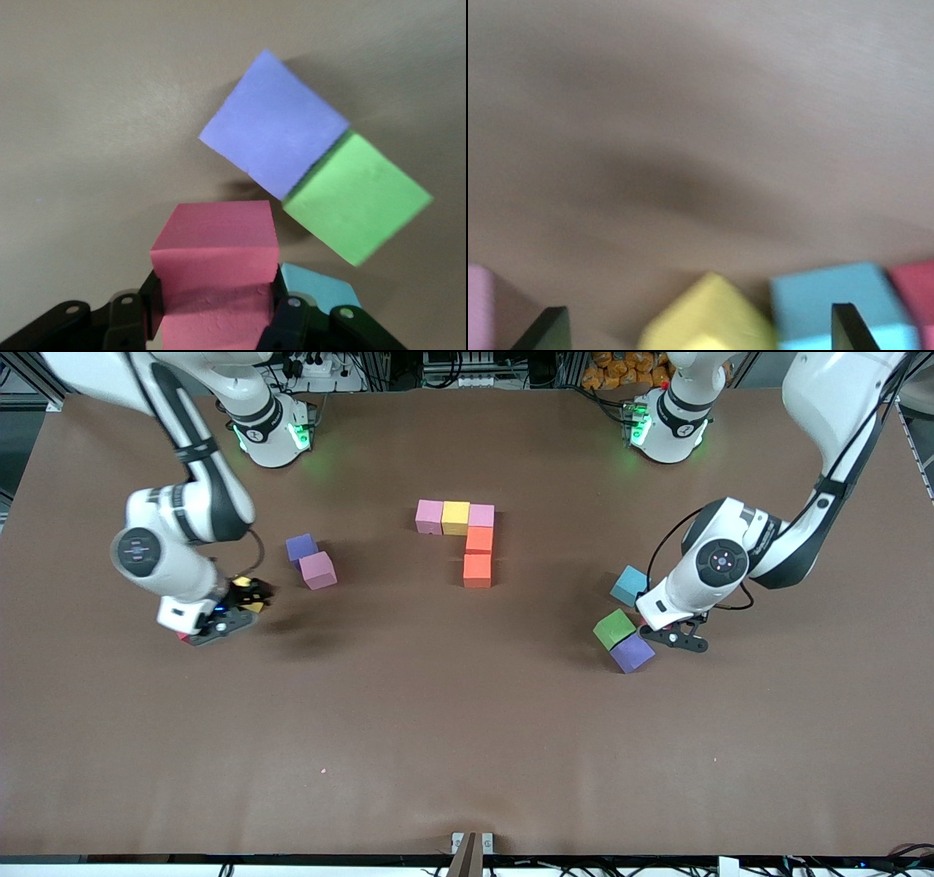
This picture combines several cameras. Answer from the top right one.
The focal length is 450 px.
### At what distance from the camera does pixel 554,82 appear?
Its depth is about 24.0 cm.

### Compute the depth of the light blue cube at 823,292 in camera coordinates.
About 23.8 cm from the camera.

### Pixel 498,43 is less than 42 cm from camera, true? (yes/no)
yes

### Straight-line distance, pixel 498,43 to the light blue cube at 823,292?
Just about 21.7 cm.

